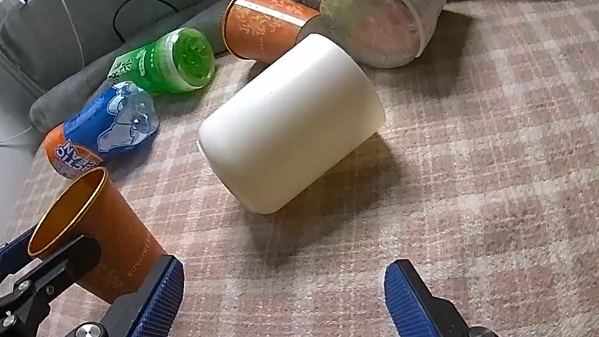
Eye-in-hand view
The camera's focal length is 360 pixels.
Picture this frame reflected across its vertical center line. On which side of the green bottle seen at 178,64, left or right, does the white cup seen at 312,105 land? left
To avoid crossing, the arm entering from the image's right edge should take which object, the white cup seen at 312,105 or the green bottle seen at 178,64? the white cup
Were the two exactly the same model, which would appear tinier in this gripper's view, the green bottle seen at 178,64 or the white cup seen at 312,105? the green bottle
